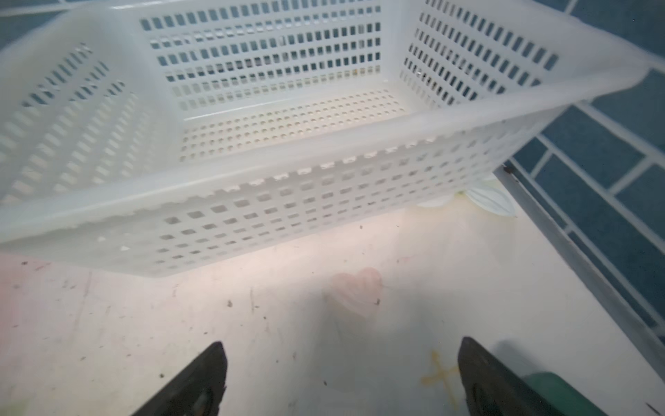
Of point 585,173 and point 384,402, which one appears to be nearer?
point 384,402

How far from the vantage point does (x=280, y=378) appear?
0.447ft

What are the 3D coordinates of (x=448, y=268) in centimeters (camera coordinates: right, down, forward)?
(8.1, 3.7, 17.0)

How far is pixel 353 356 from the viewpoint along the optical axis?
0.461 feet

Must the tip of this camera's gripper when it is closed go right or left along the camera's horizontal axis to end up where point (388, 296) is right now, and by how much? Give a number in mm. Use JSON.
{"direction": "right", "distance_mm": 36}

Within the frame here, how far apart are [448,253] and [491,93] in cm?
13.5

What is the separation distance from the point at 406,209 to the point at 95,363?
0.236 m

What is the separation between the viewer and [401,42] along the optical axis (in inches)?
11.38

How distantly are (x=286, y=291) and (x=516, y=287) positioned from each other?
15.9cm

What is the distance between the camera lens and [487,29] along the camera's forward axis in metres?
0.193

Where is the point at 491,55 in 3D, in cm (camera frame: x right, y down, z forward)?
(12.8, -12.2, 19.2)

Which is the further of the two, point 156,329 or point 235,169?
point 156,329

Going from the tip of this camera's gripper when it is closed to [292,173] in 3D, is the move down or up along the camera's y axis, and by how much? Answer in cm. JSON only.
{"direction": "up", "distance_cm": 6.8}

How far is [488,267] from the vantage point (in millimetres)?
170

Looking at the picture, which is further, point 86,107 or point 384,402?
point 86,107

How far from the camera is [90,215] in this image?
8.7cm

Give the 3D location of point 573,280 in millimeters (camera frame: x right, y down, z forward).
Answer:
(166, 43, 163)

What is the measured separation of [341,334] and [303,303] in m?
0.032

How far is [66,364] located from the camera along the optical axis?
14.6 centimetres

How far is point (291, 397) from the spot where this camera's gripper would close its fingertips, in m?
0.063

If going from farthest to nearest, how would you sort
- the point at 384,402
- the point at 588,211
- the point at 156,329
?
the point at 588,211 → the point at 156,329 → the point at 384,402

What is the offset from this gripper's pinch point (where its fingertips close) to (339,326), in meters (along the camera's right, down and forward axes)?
(0.003, 0.017, 0.056)

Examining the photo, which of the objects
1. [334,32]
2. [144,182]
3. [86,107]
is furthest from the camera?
[334,32]

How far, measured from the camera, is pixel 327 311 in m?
0.156

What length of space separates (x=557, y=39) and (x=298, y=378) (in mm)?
255

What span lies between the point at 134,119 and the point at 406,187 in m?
0.255

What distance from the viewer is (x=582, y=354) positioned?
135 mm
